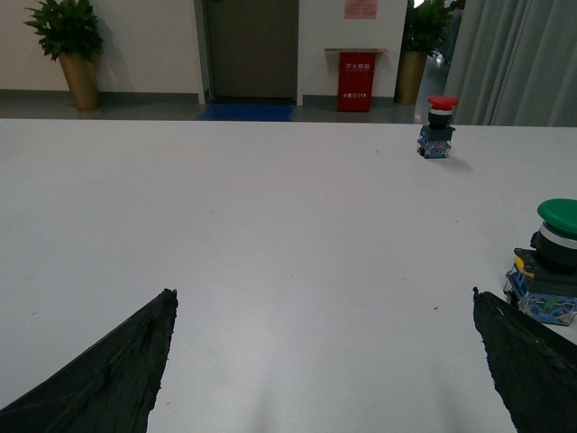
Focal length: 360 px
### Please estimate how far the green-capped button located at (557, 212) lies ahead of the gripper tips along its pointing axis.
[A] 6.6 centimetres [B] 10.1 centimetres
[B]

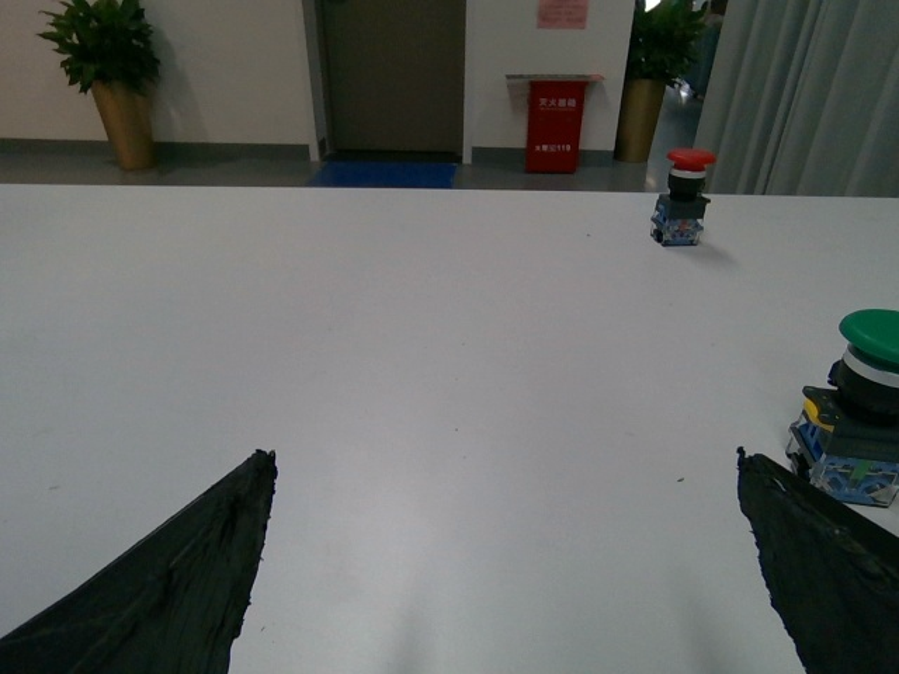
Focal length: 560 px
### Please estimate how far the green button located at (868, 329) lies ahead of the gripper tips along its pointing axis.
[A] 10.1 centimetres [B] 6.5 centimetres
[A]

